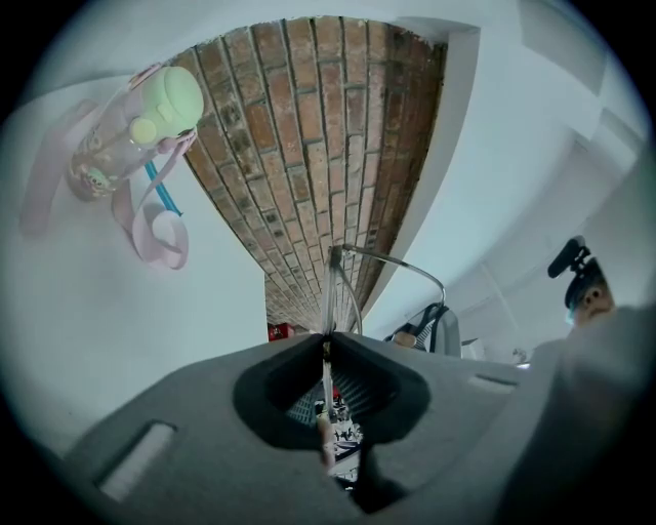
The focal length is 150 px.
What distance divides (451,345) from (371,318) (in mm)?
1838

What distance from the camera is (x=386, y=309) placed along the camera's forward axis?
1557 millimetres

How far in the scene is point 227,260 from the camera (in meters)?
0.430

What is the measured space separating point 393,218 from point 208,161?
0.724m

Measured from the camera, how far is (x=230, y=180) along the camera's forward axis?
355 mm

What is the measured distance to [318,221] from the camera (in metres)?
0.582

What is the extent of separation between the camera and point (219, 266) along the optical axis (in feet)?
1.277

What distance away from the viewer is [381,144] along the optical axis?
0.384 metres

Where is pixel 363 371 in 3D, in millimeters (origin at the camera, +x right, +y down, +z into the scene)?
(20, 62, 74)

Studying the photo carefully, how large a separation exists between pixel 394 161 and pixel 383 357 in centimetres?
56.5

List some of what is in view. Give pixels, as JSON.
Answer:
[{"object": "glasses", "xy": [396, 265]}]

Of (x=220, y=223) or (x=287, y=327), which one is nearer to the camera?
(x=220, y=223)

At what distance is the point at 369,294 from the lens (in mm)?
1573

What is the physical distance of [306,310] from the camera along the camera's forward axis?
1.418m

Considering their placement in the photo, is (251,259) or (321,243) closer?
(251,259)

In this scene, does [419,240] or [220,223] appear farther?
[419,240]

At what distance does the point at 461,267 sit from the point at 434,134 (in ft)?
4.427

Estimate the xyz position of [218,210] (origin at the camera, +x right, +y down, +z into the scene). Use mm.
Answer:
(-343, -157, 416)
